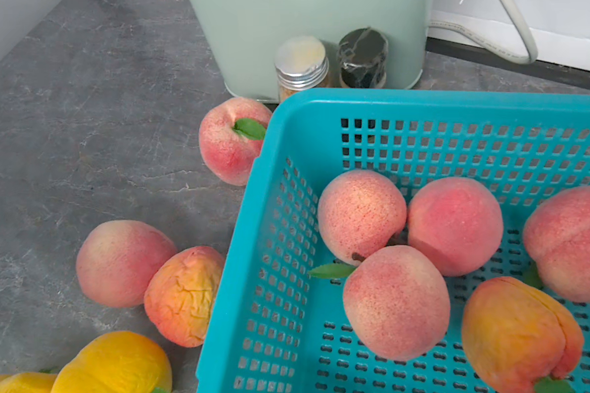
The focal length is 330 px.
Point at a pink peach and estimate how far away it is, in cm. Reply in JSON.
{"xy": [228, 151], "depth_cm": 29.8}
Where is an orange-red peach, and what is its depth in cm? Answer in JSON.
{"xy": [456, 223], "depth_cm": 23.6}
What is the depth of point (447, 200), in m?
0.240
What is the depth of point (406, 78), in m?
0.342
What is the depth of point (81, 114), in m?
0.434
